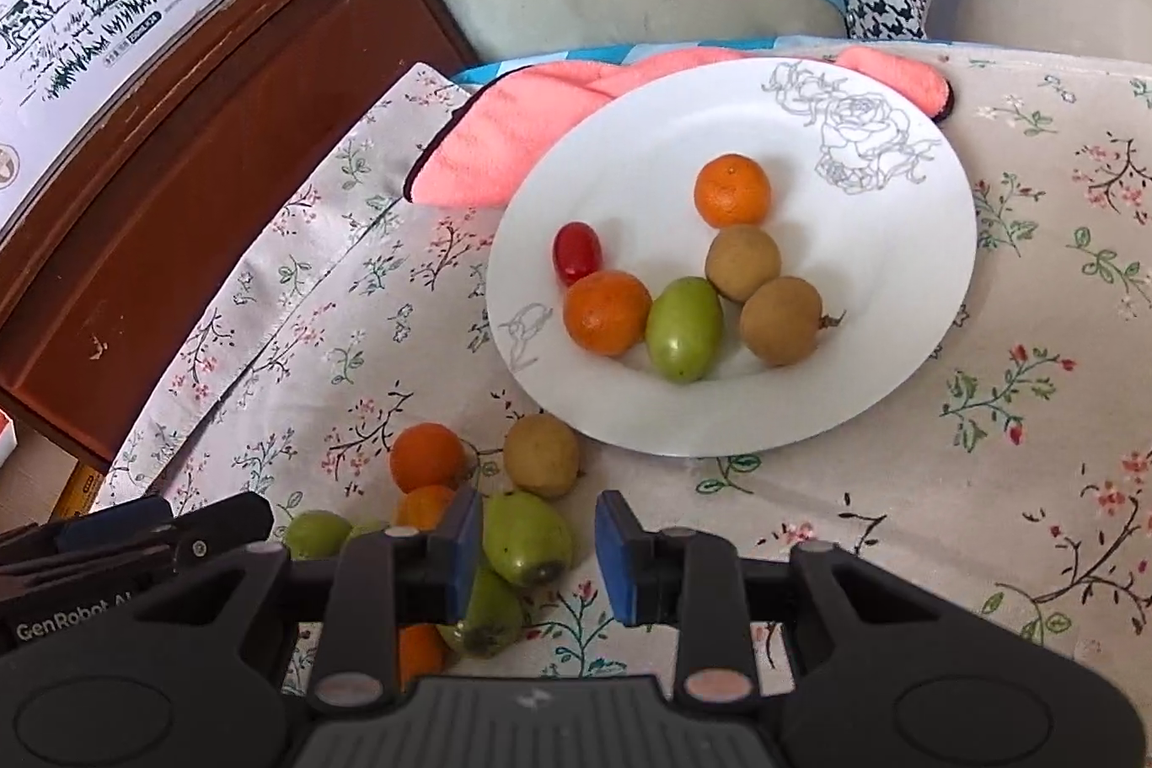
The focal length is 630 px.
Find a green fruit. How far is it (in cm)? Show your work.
Location: (683, 332)
Edge pixels: (683, 277), (683, 382)
Size in pixels = 382 - 277 = 105 px
Real size ~ 3.5 cm
Depth = focal length * real size / size in pixels = 630 * 3.5 / 105 = 21.0 cm
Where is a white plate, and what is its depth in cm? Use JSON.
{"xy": [870, 217], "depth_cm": 21.0}
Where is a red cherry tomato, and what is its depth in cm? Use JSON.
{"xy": [576, 252], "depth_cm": 25.0}
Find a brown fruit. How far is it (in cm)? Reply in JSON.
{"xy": [744, 255], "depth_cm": 20.2}
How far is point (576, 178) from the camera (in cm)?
28.9
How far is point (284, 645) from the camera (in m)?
0.08
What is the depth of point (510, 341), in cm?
25.0
